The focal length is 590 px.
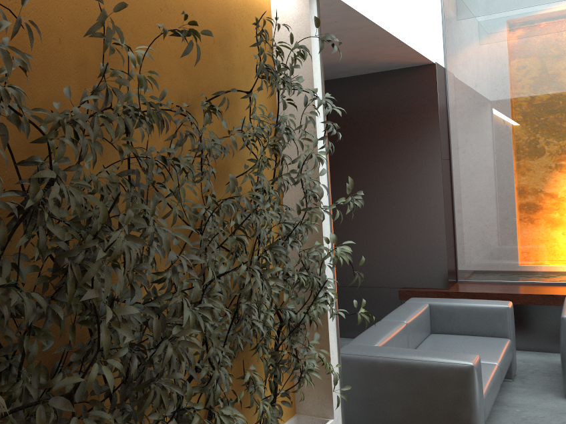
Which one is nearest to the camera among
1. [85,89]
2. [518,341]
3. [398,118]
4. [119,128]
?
[119,128]

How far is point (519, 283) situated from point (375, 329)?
266 cm

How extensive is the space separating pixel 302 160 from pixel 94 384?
2.02 metres

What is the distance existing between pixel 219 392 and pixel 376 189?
4.72 metres

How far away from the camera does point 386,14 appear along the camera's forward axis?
15.7 feet

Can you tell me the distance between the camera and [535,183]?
20.8 ft

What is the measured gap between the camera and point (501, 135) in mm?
6464

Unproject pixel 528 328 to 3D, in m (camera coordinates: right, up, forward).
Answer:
(2.45, -1.16, 6.03)

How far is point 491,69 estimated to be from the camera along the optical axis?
21.2ft

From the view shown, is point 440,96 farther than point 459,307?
Yes

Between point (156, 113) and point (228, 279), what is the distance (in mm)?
675

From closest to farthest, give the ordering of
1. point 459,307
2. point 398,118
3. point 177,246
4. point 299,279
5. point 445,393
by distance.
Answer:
point 177,246, point 299,279, point 445,393, point 459,307, point 398,118

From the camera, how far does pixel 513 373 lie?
519 cm

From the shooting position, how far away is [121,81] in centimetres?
182

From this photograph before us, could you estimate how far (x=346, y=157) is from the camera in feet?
22.2

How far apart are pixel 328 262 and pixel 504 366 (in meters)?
2.00

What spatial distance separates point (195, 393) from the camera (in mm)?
2332

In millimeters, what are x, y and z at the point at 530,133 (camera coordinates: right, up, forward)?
(2608, 836, 6335)

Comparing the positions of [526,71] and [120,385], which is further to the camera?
[526,71]

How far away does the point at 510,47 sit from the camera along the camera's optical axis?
251 inches

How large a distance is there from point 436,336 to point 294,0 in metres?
3.25

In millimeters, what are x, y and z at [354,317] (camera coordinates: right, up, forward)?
(824, -1209, 6866)

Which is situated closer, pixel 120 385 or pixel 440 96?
pixel 120 385
